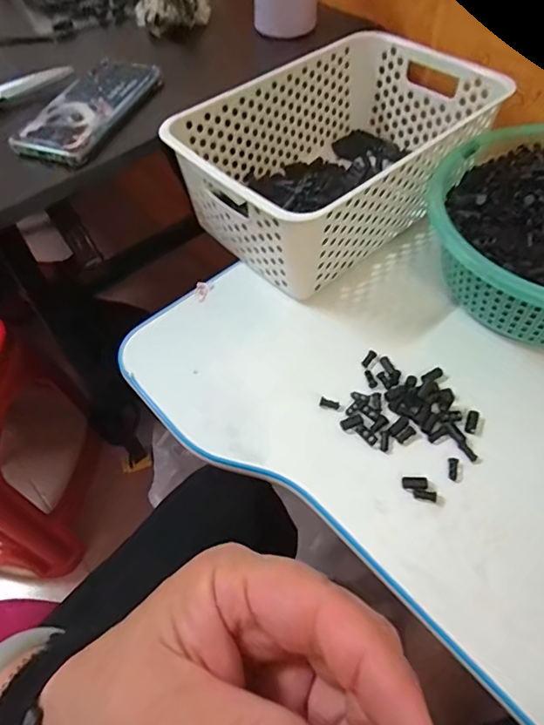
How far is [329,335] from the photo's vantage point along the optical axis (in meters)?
0.45

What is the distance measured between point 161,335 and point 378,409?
209 millimetres

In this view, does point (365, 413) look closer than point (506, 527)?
No

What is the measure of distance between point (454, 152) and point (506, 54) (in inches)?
6.27

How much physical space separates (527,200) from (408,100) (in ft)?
0.74

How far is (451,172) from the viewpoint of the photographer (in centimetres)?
46.0

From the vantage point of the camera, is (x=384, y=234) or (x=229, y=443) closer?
(x=229, y=443)

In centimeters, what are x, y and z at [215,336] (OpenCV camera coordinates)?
(-5.3, -2.4, 45.8)

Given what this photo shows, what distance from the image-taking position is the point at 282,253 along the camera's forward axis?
43.1 cm

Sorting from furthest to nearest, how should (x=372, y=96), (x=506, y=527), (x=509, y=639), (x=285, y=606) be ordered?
(x=372, y=96) → (x=506, y=527) → (x=509, y=639) → (x=285, y=606)

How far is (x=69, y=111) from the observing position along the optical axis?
47.4 centimetres

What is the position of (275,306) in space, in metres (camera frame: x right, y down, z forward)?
(0.004, -0.054, 0.471)

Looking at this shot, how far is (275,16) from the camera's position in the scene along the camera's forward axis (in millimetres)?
585

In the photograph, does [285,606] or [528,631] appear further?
[528,631]

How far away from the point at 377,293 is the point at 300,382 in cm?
13.5

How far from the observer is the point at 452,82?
21.29 inches

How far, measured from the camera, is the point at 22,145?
446 millimetres

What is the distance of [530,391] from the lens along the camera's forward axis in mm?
408

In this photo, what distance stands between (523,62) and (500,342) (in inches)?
12.13

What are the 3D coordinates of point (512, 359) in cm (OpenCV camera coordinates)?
(20.8, -0.3, 42.5)

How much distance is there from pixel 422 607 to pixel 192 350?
27.4cm

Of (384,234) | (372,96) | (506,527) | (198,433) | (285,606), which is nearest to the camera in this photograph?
(285,606)

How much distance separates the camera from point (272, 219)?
0.41 m
